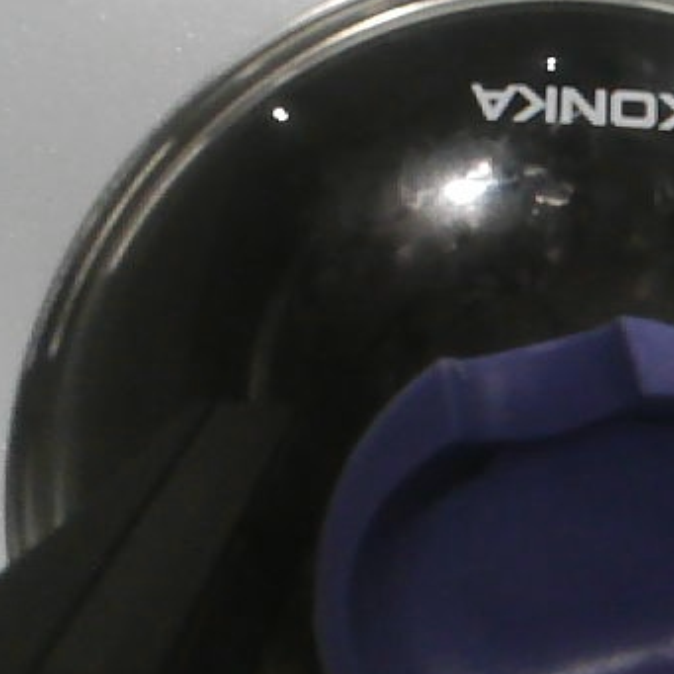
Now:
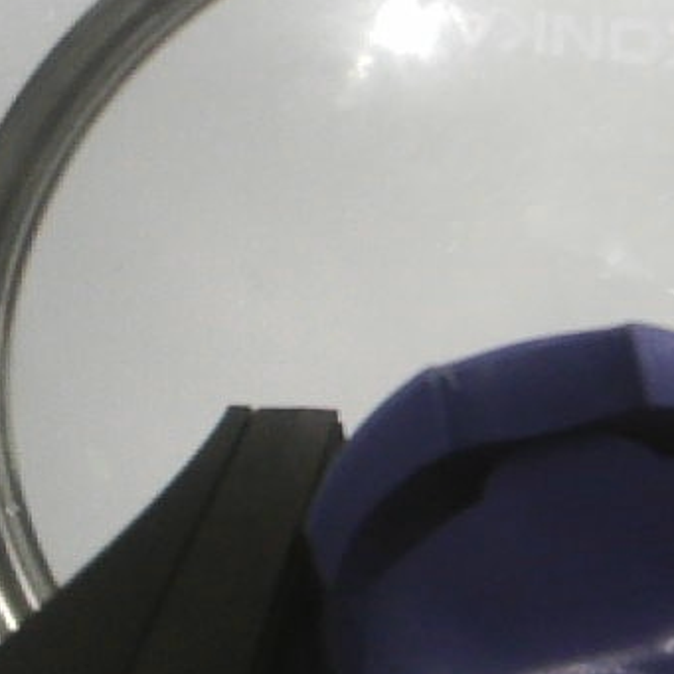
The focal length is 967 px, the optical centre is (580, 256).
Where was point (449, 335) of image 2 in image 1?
out of view
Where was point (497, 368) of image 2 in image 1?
on the gripper
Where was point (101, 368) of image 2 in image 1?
out of view
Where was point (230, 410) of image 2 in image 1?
on the gripper
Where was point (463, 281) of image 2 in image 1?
out of view
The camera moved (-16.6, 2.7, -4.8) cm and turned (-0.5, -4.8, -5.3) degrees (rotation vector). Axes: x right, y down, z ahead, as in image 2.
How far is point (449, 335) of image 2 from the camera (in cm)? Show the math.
Same point in image 1: out of view, so can't triangulate
Depth by eye ≈ 30.3 cm
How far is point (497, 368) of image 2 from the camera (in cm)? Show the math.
Same point in image 1: it moves with the camera, so can't triangulate
Depth by eye ≈ 8.8 cm
